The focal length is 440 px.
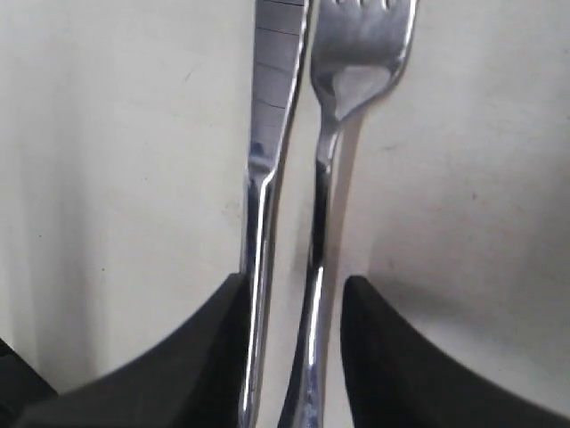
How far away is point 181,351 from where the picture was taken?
76mm

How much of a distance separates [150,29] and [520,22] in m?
0.112

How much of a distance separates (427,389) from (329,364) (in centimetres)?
7.9

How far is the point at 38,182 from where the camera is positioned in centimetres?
22.1

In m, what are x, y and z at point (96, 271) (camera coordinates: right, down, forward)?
(-0.089, 0.035, 0.210)

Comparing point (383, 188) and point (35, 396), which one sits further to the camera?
point (35, 396)

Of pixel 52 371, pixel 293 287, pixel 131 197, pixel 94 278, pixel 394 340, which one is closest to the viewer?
pixel 394 340

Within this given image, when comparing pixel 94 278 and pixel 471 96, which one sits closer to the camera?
pixel 471 96

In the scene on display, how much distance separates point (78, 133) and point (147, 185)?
46 mm

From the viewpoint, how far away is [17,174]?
232 millimetres

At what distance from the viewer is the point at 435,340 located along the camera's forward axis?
11.6cm

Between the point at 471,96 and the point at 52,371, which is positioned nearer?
the point at 471,96

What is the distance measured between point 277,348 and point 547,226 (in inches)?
3.69

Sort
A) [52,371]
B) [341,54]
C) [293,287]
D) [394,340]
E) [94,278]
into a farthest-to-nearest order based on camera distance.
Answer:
1. [52,371]
2. [94,278]
3. [293,287]
4. [341,54]
5. [394,340]

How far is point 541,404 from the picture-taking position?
0.105 meters

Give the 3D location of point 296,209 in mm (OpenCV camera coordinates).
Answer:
(4, 4, 132)

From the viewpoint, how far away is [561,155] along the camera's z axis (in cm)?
9.0

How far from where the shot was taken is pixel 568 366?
9.9 centimetres

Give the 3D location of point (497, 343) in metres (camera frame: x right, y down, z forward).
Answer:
(0.052, 0.035, 0.107)

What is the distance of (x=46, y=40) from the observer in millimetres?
185

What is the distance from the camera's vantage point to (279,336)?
0.150 metres

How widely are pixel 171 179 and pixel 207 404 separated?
106 millimetres

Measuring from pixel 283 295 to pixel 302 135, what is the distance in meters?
0.054
